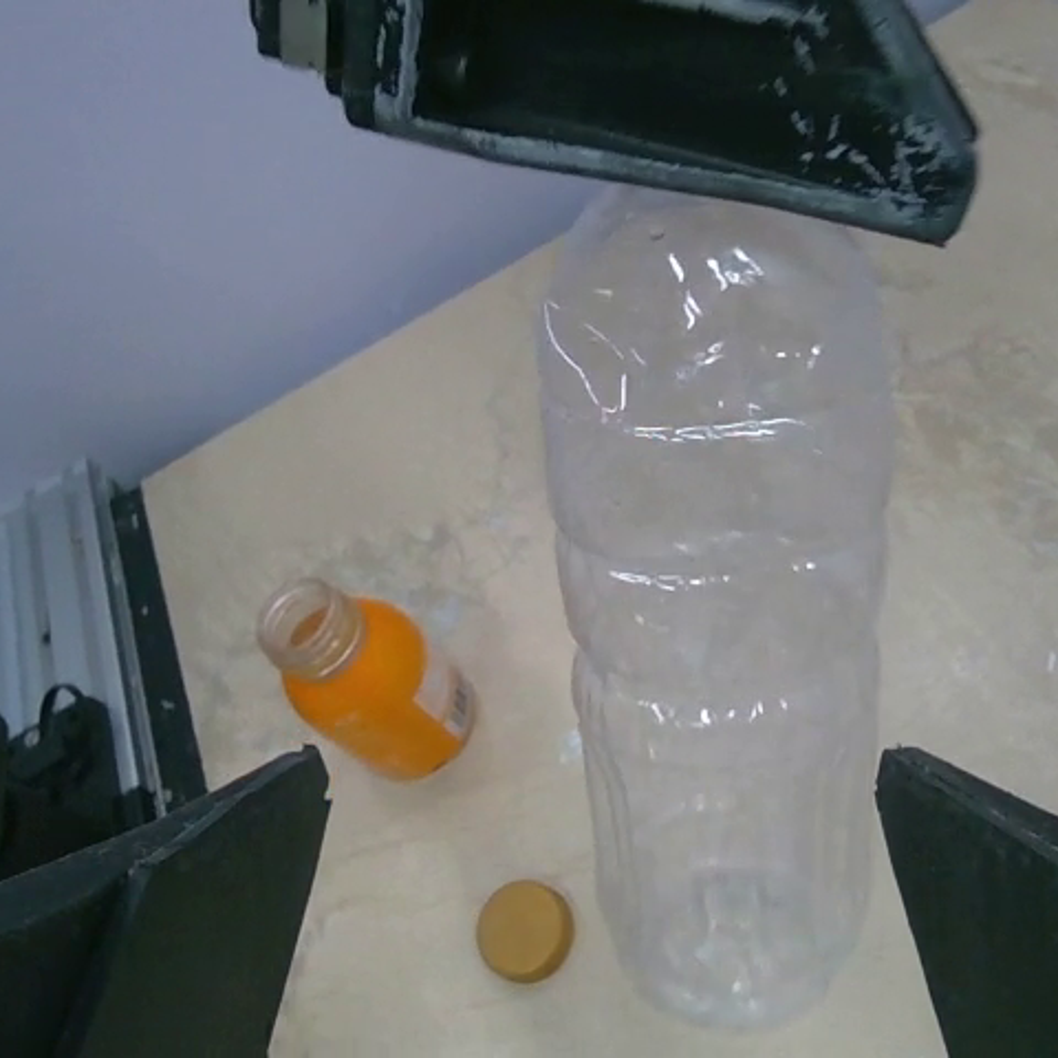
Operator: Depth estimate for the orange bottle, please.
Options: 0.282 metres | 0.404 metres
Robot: 0.404 metres
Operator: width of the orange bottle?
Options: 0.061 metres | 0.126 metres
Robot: 0.061 metres
